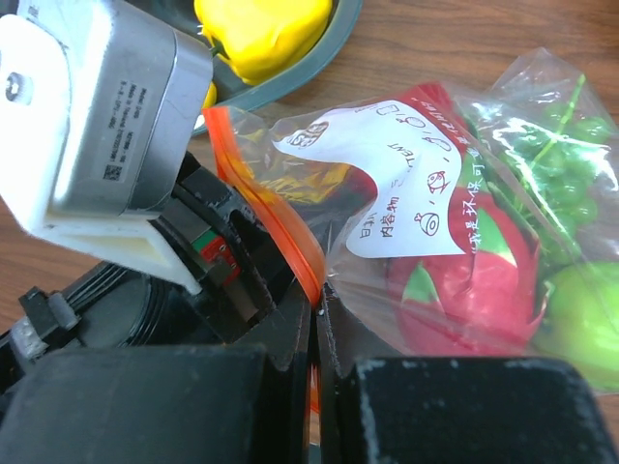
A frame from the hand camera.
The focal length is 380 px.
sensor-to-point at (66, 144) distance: 7 cm.
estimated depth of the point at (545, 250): 24 cm.
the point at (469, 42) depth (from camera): 28 cm.
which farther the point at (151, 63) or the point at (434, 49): The point at (434, 49).
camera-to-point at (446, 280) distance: 21 cm.
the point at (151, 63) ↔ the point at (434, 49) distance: 27 cm.
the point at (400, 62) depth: 30 cm.
